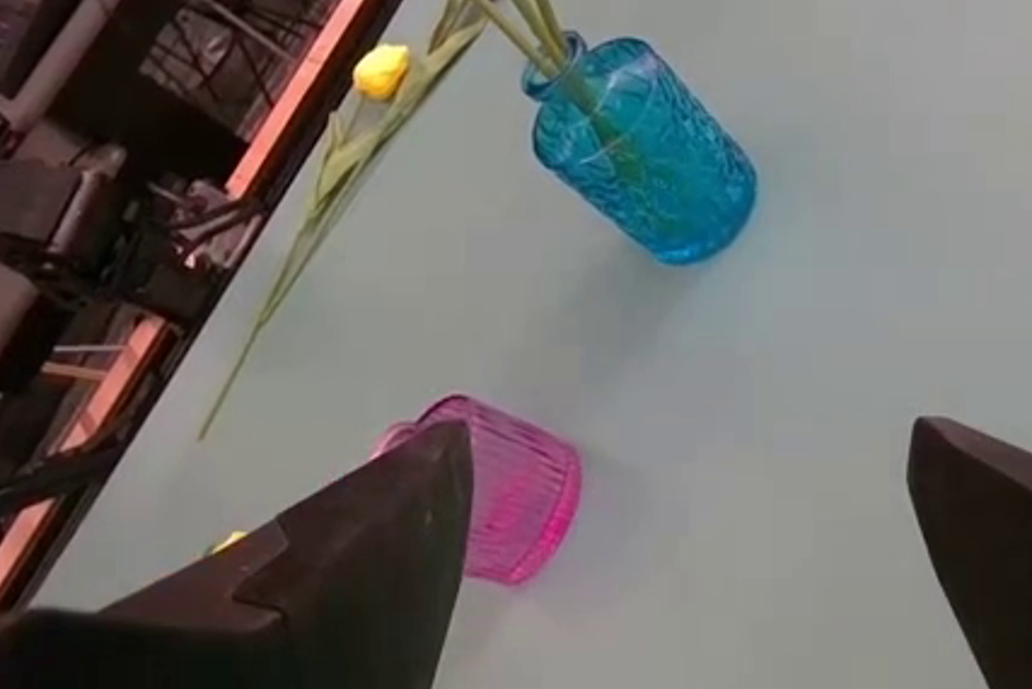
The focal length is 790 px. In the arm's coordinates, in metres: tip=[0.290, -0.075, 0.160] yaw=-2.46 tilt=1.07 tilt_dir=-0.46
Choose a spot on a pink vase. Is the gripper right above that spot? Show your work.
Pink vase: pixel (525, 460)
Going straight down, the gripper lands at: (1030, 638)
Gap right in the image: about -0.163 m
Gap up in the image: about 0.078 m
Image right, in the arm's axes = (cos(yaw), sin(yaw)) = (cos(-2.46), sin(-2.46)) = (-0.777, -0.630)
Image up, in the arm's axes = (-sin(yaw), cos(yaw)) = (0.630, -0.777)
Move = gap right * image right + gap up * image up = -0.163 * (-0.777, -0.630) + 0.078 * (0.630, -0.777) = (0.176, 0.042) m
New position = tip + move = (0.290, -0.075) + (0.176, 0.042) = (0.466, -0.033) m
Length of the move = sqrt(0.176^2 + 0.042^2) = 0.181 m
Lined up (within 0.02 m)? 0.181 >= 0.02, so no
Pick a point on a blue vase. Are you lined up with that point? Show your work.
Blue vase: pixel (632, 143)
Going straight down, the gripper lands at: (1030, 638)
Gap right in the image: about -0.082 m
Gap up in the image: about 0.178 m
Image right, in the arm's axes = (cos(yaw), sin(yaw)) = (cos(-2.46), sin(-2.46)) = (-0.777, -0.630)
Image up, in the arm's axes = (-sin(yaw), cos(yaw)) = (0.630, -0.777)
Move = gap right * image right + gap up * image up = -0.082 * (-0.777, -0.630) + 0.178 * (0.630, -0.777) = (0.176, -0.087) m
New position = tip + move = (0.290, -0.075) + (0.176, -0.087) = (0.466, -0.162) m
Length of the move = sqrt(0.176^2 + (-0.087)^2) = 0.196 m
Lined up (within 0.02 m)? 0.196 >= 0.02, so no
